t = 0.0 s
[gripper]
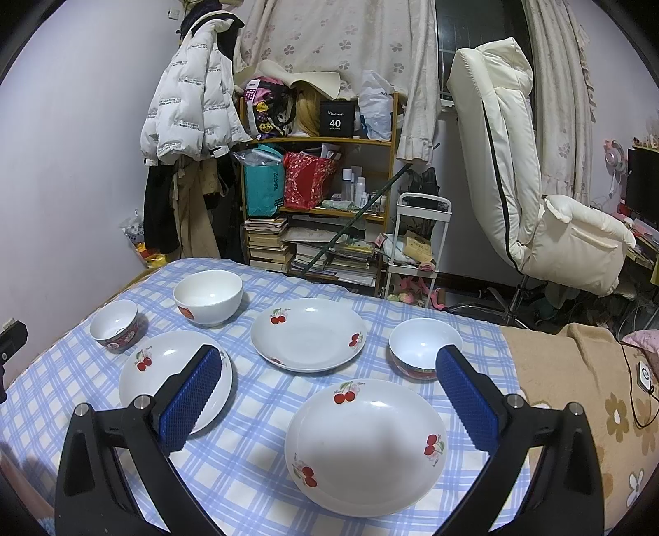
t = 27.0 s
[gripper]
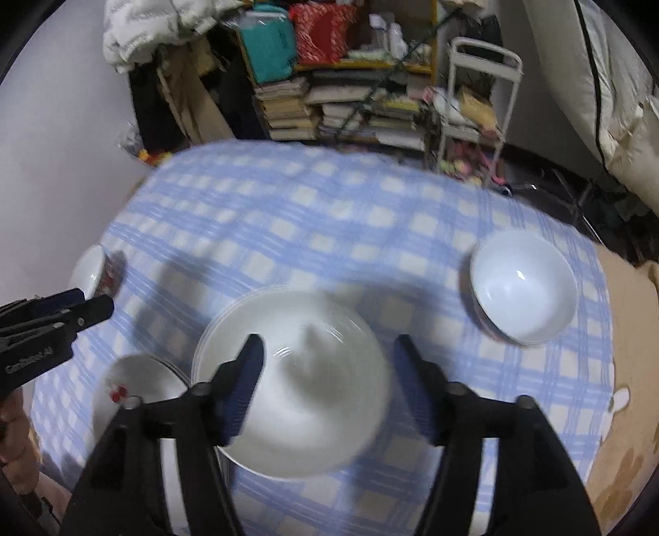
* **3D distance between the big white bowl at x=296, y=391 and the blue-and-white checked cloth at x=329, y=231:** 0.17 metres
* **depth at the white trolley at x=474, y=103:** 0.50 metres
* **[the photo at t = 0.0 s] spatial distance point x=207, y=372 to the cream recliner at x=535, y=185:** 0.75 metres
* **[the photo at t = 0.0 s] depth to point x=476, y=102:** 0.51 metres
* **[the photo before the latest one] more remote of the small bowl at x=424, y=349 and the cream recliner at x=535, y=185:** the cream recliner
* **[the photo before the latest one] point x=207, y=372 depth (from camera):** 0.09 metres
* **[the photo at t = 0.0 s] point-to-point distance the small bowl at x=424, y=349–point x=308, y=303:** 0.23 metres
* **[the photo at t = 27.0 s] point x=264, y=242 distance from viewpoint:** 0.27 metres
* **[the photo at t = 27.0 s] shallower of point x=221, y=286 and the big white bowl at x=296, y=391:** the big white bowl at x=296, y=391
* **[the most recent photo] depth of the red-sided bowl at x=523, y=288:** 0.21 metres
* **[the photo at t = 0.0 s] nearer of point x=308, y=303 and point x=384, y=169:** point x=308, y=303
